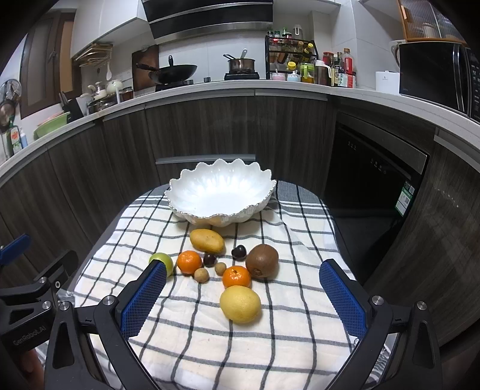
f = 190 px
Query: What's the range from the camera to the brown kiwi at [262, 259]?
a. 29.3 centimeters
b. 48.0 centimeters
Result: a. 29.3 centimeters
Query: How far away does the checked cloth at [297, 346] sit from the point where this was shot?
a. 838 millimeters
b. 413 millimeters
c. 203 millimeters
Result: c. 203 millimeters
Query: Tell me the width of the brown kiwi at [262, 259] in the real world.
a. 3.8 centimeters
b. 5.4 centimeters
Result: b. 5.4 centimeters
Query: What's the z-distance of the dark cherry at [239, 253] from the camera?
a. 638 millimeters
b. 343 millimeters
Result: b. 343 millimeters
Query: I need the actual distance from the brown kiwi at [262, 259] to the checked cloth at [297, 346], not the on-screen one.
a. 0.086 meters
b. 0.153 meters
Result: b. 0.153 meters
